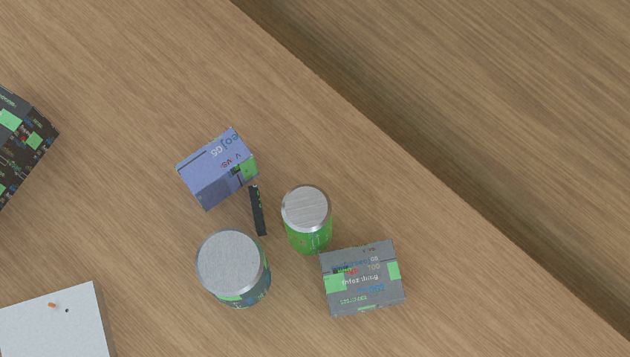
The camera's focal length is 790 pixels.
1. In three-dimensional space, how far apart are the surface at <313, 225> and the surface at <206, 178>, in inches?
6 inches
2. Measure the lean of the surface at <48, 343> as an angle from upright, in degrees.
90°
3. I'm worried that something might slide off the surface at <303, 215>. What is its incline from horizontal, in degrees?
0°
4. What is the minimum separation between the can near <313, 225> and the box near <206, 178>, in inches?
3 inches
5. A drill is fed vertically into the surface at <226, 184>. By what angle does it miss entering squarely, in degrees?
90°
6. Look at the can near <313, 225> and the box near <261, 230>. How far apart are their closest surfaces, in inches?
1 inch
